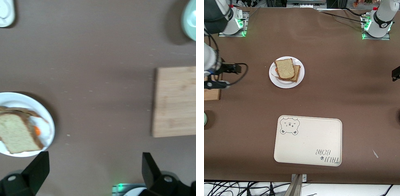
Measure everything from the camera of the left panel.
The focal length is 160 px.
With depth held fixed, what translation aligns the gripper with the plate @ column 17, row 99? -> Left: 24.6 cm; up: 2.4 cm.
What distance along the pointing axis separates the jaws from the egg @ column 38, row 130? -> 30.4 cm.
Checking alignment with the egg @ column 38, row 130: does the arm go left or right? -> Left.
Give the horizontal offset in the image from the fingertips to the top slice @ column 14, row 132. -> Left: 25.3 cm.
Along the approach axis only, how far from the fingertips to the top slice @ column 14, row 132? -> 28.3 cm.
